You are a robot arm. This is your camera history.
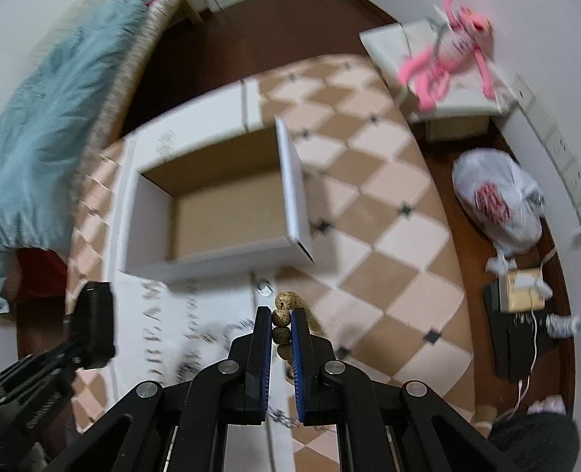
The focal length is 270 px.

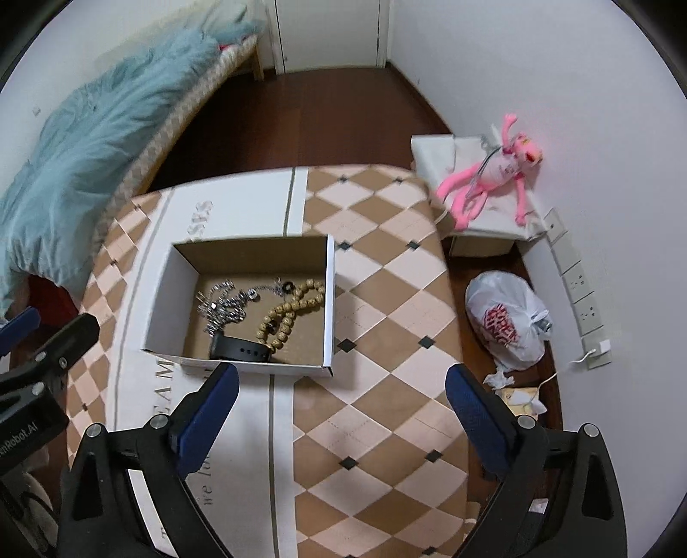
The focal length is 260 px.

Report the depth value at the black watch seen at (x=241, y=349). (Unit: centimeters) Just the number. 21.4
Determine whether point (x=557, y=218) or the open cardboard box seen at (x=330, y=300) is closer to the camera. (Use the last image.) open cardboard box seen at (x=330, y=300)
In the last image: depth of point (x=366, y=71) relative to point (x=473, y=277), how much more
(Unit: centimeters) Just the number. 83.4
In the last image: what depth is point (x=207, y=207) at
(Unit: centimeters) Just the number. 35.7
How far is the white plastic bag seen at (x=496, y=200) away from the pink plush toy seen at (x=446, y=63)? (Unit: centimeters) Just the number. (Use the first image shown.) 42.7
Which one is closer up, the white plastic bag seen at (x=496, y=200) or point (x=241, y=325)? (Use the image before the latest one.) point (x=241, y=325)
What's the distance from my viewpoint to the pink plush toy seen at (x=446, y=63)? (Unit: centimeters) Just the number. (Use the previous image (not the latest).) 54.5
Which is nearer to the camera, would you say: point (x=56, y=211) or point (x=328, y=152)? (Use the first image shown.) point (x=328, y=152)
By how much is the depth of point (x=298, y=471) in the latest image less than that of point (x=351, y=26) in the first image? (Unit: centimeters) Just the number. 84.4
